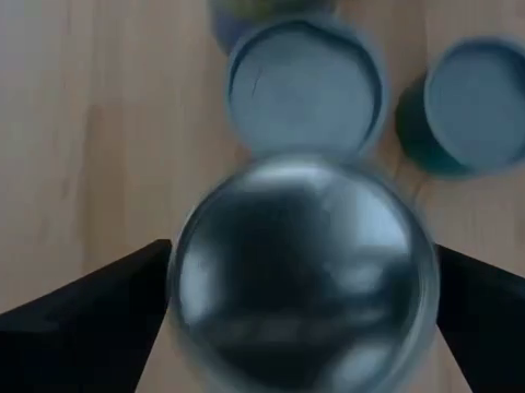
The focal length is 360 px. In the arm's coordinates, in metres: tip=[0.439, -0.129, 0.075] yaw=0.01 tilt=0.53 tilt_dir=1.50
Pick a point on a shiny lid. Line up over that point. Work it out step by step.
Shiny lid: pixel (302, 268)
Spot straight below the gripper: (304, 261)
Offset right in the picture ≈ -0.003 m
Offset up in the picture ≈ -0.001 m
Picture right, in the arm's axes = (cos(yaw), sin(yaw)) = (cos(0.01), sin(0.01)) = (1.000, 0.010)
Picture up, in the arm's axes = (-sin(yaw), cos(yaw)) = (-0.010, 1.000)
Move = offset right × picture right + offset up × picture up = -0.003 × (1.000, 0.010) + (-0.001) × (-0.010, 1.000) = (-0.003, -0.001) m
Target = tip + move = (0.439, -0.129) + (-0.003, -0.001) = (0.436, -0.130) m
Distance to move = √((-0.003)² + (-0.001)²) = 0.003 m
Lined up to begin with (within 0.02 m)? 0.003 < 0.02, so yes
